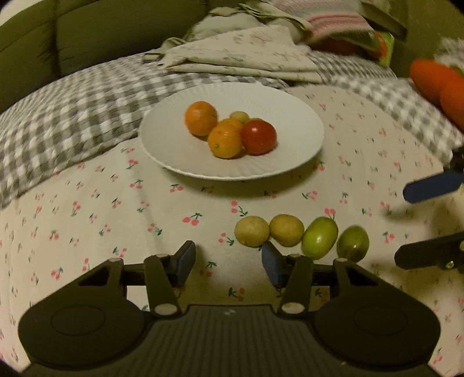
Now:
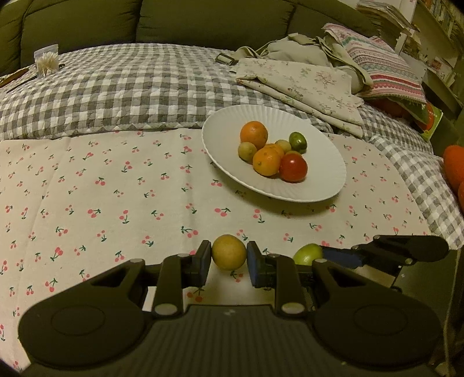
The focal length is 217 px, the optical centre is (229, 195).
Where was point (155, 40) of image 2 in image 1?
[81, 67]
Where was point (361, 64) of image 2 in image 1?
[293, 13]
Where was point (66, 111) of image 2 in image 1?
[5, 173]
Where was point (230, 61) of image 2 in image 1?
[157, 57]
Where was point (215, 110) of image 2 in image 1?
[151, 107]
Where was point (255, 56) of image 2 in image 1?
[182, 43]
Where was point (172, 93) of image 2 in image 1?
[100, 109]
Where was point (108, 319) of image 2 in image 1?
on the gripper
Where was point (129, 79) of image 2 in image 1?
[54, 113]
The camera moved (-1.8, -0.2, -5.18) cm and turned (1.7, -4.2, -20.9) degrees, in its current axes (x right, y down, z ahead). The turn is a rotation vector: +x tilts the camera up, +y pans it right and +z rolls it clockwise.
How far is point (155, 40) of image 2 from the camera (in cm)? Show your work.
In image 1: (81, 67)
Lens distortion: too large to triangulate
Depth by eye ≈ 59.8 cm
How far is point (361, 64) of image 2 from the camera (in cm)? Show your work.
In image 1: (293, 13)
Lens distortion: too large to triangulate
Depth by eye ≈ 46.8 cm
